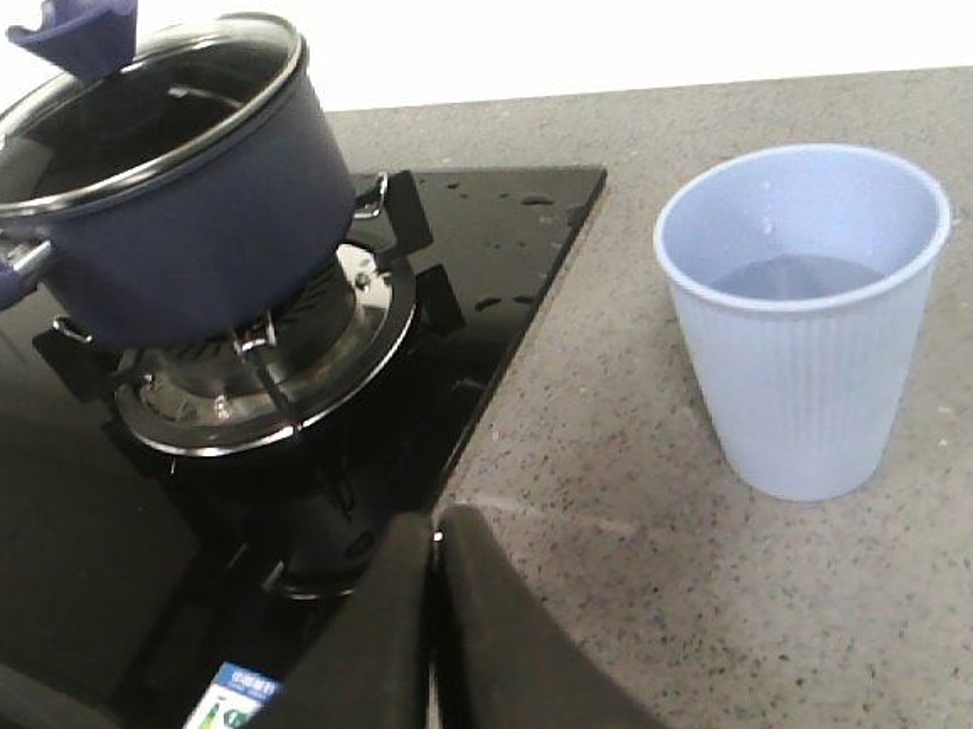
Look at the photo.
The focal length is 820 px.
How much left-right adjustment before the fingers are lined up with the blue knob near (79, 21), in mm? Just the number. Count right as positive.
-145
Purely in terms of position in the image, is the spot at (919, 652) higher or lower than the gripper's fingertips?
lower
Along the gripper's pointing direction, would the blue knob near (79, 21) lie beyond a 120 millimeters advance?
yes
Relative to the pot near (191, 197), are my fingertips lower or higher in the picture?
lower
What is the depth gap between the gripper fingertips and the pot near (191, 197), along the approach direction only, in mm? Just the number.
240
